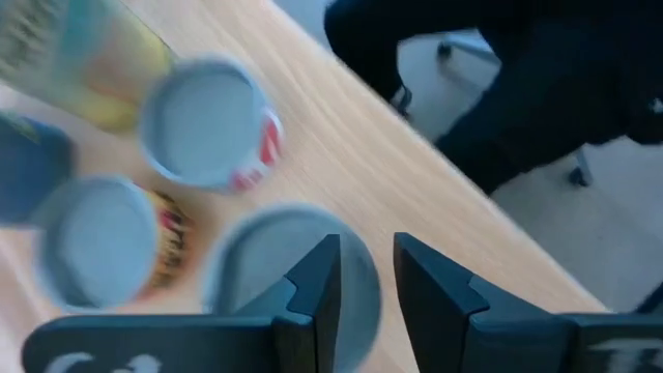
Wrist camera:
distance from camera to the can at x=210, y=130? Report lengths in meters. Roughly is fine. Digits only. 0.17
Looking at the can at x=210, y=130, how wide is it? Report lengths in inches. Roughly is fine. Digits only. 3
